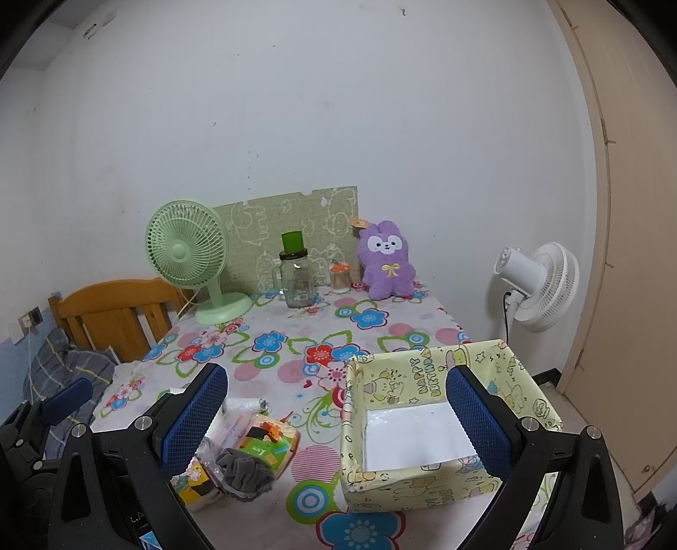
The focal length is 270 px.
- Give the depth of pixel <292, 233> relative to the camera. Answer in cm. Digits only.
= 62.9
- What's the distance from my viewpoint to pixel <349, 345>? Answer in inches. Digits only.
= 19.1
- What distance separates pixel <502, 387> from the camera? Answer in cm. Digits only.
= 25.0
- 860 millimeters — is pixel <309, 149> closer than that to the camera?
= Yes.
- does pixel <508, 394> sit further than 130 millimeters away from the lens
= Yes.
